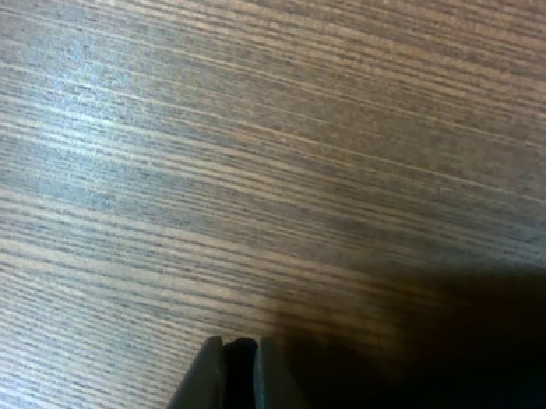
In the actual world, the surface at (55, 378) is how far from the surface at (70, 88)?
9.0 cm
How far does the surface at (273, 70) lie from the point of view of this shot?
13.4 cm
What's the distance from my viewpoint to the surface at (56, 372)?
13.7 cm
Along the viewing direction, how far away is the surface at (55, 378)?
13.7 cm
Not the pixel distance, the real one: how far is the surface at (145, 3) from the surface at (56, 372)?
11.6 cm
